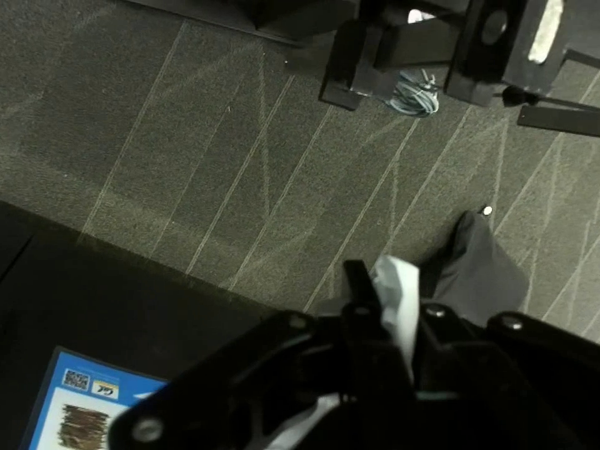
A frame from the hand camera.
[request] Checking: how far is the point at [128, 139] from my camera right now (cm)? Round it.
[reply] 87 cm
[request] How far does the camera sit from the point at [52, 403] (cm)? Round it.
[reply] 46 cm
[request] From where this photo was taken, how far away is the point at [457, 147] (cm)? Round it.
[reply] 111 cm
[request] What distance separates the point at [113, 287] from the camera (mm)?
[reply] 748 mm
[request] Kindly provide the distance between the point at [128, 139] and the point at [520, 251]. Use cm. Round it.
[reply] 104 cm
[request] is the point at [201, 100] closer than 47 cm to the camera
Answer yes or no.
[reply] no
